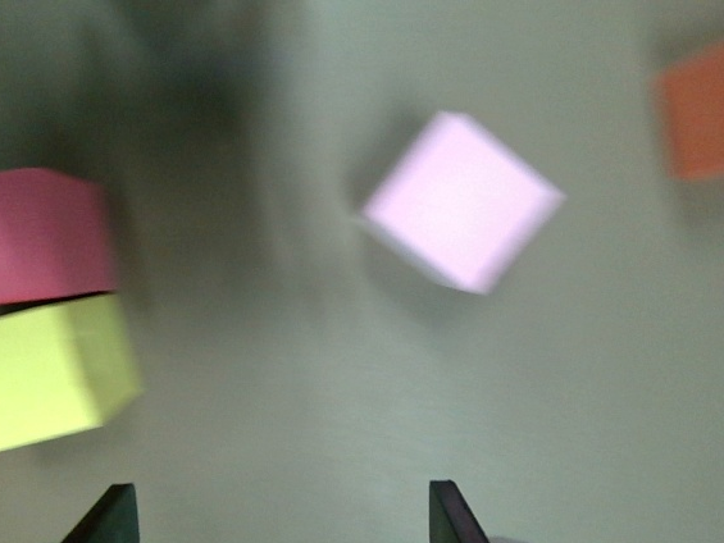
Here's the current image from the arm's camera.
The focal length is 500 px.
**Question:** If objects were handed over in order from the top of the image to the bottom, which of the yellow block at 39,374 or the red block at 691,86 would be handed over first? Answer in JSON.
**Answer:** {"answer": "the red block"}

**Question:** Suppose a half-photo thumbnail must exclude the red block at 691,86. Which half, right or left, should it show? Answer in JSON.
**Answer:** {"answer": "left"}

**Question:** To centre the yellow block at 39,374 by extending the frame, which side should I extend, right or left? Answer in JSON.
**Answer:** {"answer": "left"}

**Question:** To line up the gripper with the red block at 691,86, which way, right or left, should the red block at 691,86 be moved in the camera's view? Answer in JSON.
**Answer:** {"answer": "left"}

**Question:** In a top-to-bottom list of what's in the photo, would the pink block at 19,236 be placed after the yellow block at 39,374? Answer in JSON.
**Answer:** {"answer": "no"}

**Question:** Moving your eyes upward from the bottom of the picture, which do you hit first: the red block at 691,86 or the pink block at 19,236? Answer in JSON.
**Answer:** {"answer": "the pink block"}

